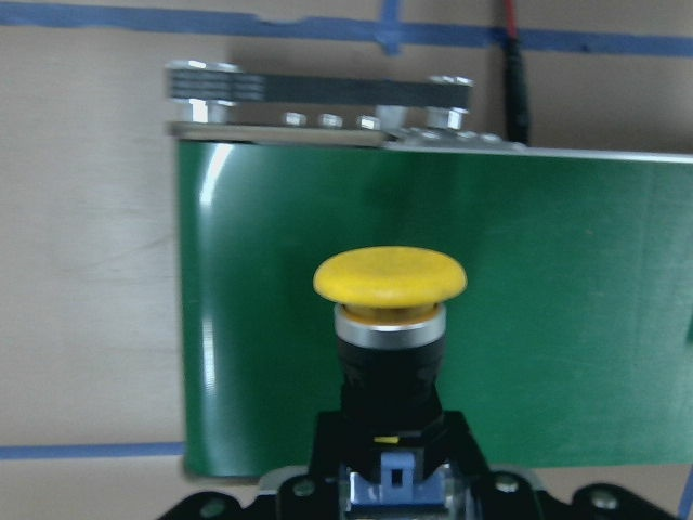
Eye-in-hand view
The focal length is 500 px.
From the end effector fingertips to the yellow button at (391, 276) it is 59 mm.
